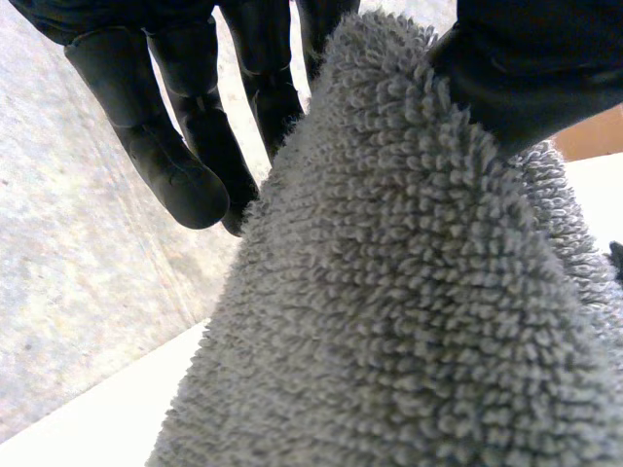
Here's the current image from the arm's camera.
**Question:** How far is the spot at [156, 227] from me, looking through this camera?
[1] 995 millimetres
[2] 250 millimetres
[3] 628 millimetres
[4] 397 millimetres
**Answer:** [3]

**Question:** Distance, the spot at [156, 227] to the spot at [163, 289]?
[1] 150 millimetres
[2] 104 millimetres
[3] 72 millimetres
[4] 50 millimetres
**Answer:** [2]

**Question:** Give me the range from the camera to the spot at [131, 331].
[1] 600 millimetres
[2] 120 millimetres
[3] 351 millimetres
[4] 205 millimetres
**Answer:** [1]

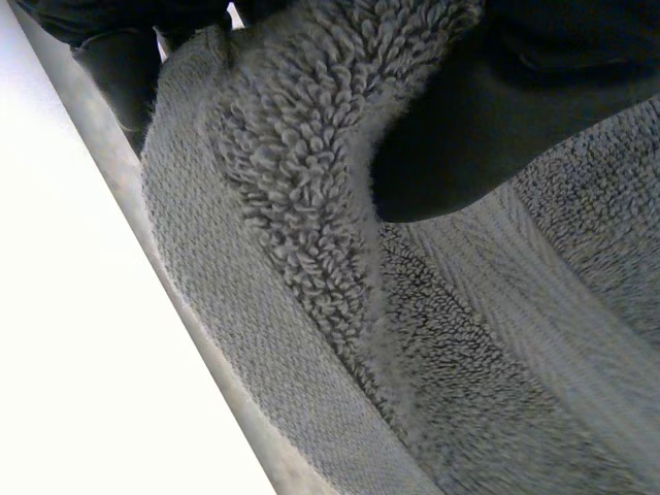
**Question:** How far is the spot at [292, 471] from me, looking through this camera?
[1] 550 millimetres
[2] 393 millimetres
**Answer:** [1]

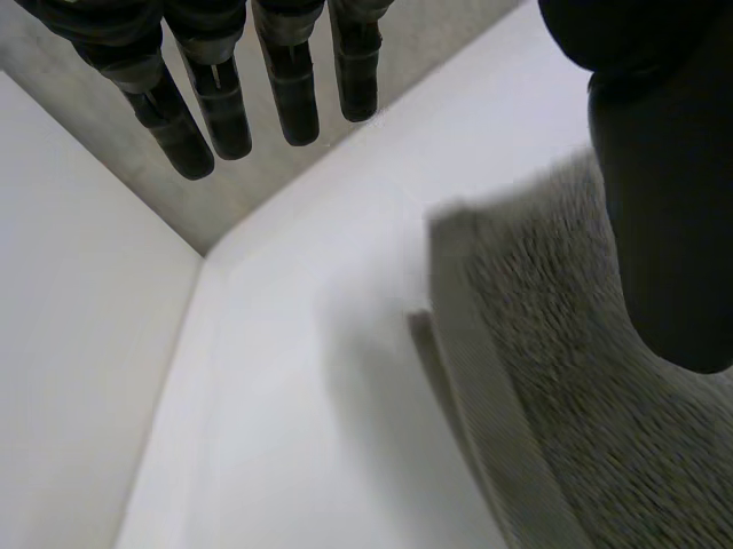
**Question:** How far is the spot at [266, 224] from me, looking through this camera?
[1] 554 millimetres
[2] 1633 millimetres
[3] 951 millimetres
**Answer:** [1]

